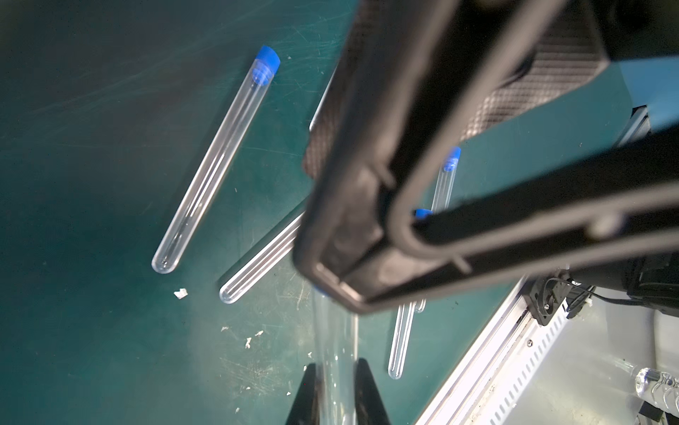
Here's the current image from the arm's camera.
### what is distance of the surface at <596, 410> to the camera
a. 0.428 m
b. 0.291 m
a

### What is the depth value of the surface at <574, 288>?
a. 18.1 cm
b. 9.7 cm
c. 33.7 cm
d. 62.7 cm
c

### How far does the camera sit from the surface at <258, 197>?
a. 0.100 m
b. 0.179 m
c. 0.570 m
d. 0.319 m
b

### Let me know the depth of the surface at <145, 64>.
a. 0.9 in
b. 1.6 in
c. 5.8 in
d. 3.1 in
c

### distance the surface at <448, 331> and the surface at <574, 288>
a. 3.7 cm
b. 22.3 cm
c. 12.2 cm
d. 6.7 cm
b

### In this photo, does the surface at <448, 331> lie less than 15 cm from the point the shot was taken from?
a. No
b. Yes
a

